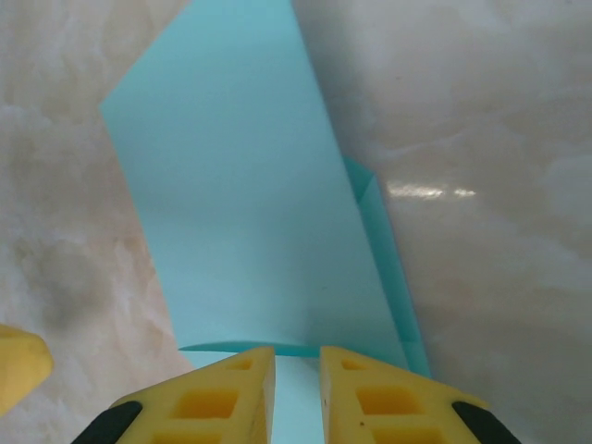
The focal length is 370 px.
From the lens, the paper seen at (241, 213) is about 0.114 metres away.
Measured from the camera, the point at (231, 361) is 0.081 metres away.
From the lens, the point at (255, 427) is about 0.062 metres away.
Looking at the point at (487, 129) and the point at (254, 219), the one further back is the point at (254, 219).
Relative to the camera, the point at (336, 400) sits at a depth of 0.065 metres.
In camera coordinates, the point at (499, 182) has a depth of 0.081 metres.
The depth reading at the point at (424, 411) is 0.062 metres.
